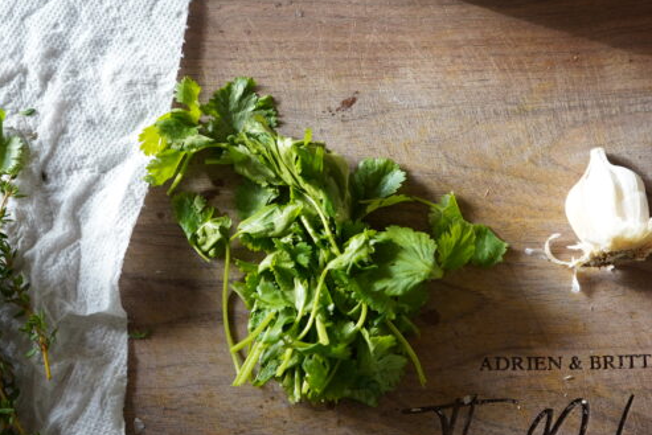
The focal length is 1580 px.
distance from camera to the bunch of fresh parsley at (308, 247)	25.9in
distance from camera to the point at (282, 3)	27.4in
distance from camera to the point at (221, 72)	27.4in
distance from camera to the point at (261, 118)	26.7in
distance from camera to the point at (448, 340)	26.9in
